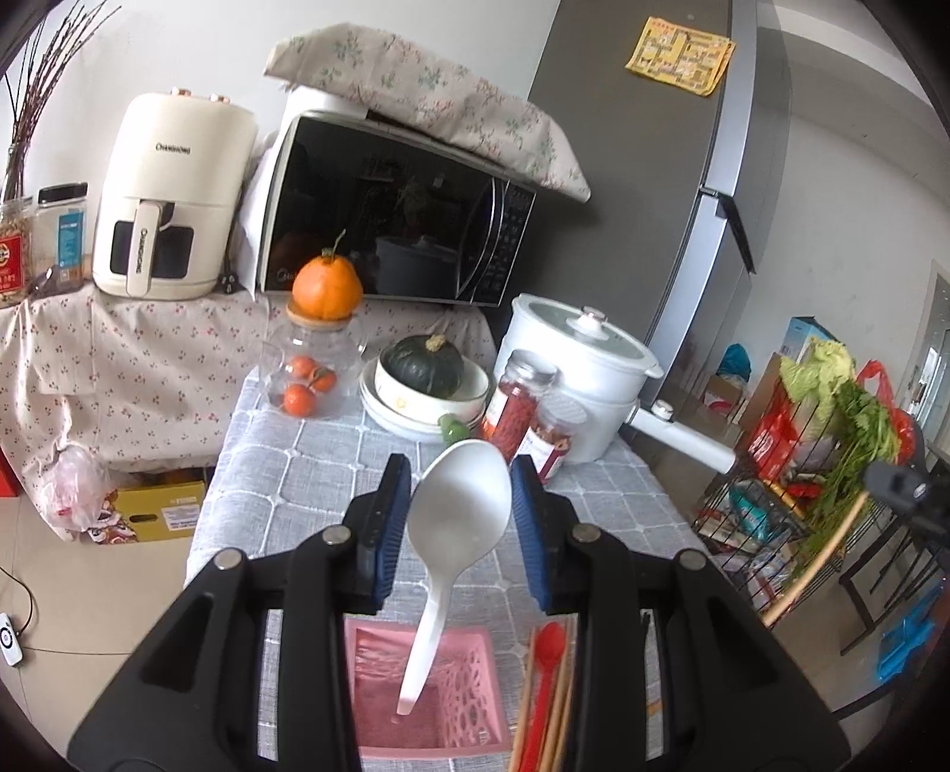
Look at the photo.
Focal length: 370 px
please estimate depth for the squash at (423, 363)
Around 442 millimetres.

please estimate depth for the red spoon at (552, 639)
Around 243 millimetres.

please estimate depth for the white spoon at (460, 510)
Around 117 millimetres.

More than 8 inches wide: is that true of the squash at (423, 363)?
No.

